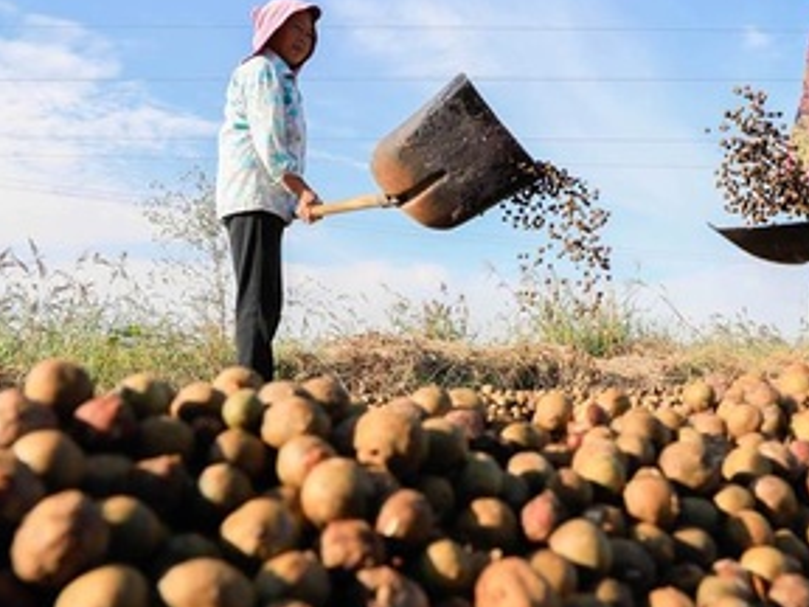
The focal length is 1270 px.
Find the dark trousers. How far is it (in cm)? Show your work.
Location: (257, 285)
Endpoints: (257, 212), (259, 375)
Size in the image = √((259 - 257)² + (375 - 212)²) = 163 px
Physical size ≈ 55.4 cm
Distance = focal length × physical size / size in the image = 1270 × 55.4 / 163 = 431.6 cm
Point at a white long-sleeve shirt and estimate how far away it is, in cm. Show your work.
Location: (259, 139)
Endpoints: (254, 209), (271, 51)
Size in the image = √((271 - 254)² + (209 - 51)²) = 159 px
Physical size ≈ 53.3 cm
Distance = focal length × physical size / size in the image = 1270 × 53.3 / 159 = 425.7 cm
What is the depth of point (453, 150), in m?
4.413
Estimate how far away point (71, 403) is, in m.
2.182
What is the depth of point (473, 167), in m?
4.423
